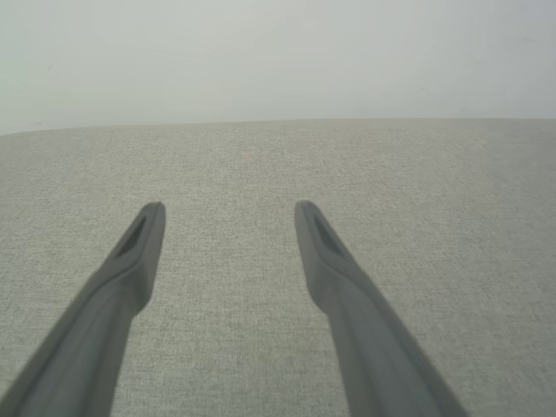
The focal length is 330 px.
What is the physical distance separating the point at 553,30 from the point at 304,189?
0.628 meters

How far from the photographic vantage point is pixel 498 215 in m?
0.280

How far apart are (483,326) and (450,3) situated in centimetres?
56.2

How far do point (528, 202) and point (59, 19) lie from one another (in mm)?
688

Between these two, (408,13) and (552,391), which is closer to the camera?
(552,391)

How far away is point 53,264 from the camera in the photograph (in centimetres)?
21.9

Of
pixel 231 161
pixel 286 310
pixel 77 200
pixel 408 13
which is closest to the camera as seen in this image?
pixel 286 310

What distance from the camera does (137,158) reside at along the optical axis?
0.341 metres

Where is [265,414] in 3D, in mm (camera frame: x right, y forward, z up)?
(-7, 163, -100)

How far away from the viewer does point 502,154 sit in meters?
0.362

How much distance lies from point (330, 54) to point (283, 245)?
0.462m

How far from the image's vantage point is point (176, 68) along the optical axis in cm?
56.4

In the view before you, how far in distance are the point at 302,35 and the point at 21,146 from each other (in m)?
0.467

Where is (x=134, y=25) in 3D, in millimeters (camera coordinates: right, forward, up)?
(-244, 513, 312)

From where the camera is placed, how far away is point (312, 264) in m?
0.090

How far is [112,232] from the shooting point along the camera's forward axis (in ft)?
0.805

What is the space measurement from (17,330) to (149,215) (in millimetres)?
165

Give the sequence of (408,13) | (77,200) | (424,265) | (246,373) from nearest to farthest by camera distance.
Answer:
(246,373) < (424,265) < (77,200) < (408,13)

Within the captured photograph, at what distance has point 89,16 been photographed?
1.623 feet

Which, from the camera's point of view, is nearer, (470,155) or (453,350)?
(453,350)

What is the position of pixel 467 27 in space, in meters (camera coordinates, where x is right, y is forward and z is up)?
(0.328, 0.577, 0.314)

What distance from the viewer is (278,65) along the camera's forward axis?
1.911 feet
